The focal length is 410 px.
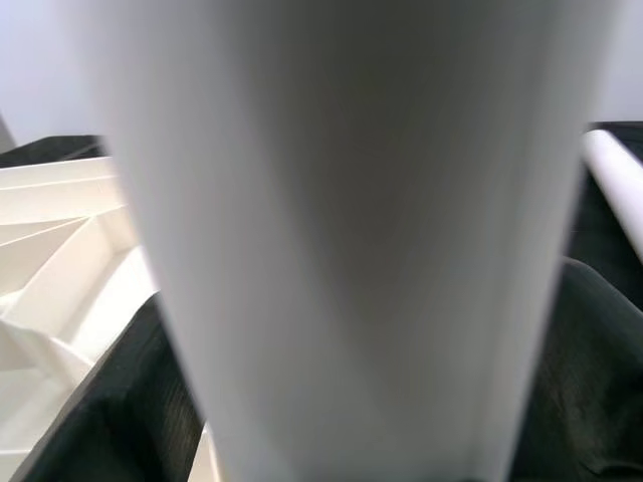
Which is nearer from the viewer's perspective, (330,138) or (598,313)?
(330,138)

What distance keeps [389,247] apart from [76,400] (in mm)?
51

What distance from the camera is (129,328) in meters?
0.070

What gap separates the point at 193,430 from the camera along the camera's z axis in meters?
0.073

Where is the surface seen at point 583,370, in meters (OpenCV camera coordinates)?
(0.043, 0.022, 0.066)

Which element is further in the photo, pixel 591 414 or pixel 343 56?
pixel 591 414

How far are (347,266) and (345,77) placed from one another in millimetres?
22

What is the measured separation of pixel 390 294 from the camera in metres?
0.052

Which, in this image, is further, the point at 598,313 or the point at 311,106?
the point at 598,313

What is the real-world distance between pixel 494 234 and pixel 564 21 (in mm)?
33

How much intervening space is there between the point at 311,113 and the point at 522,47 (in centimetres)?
2.6

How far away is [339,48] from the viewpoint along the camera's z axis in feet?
0.132

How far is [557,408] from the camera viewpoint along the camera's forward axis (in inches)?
2.82

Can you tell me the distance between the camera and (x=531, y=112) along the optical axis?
0.179 ft

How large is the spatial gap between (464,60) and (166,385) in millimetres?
62

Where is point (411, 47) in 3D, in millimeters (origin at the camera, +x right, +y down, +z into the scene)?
(9, -19, 41)

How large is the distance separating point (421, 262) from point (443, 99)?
0.020 metres

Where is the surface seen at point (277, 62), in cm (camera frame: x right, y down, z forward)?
(-0.5, -1.9, 4.4)

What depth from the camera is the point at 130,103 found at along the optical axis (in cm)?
5.4

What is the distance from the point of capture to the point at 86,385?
61mm

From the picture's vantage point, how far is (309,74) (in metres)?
0.042
